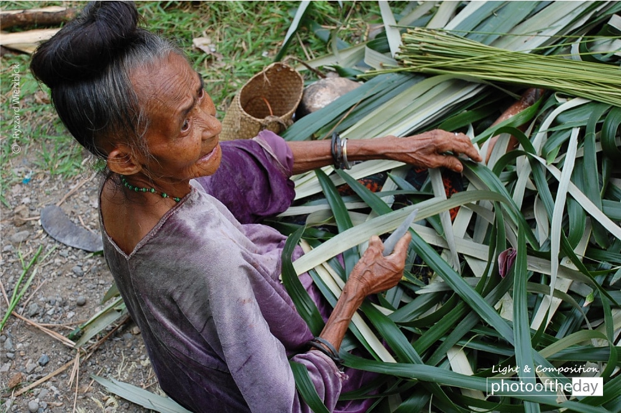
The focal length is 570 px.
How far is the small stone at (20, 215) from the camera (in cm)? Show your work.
Edges: (22, 204), (18, 226)
Actual span ≈ 10.5 cm
Span in the image = √((22 − 18)² + (226 − 204)²) = 22 px
Depth = focal length × actual span / span in the image = 570 × 10.5 / 22 = 272.0 cm
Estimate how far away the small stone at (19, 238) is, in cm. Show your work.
Edges: (10, 241), (29, 232)
Actual span ≈ 9.5 cm
Span in the image = √((29 − 10)² + (241 − 232)²) = 21 px
Depth = focal length × actual span / span in the image = 570 × 9.5 / 21 = 257.9 cm
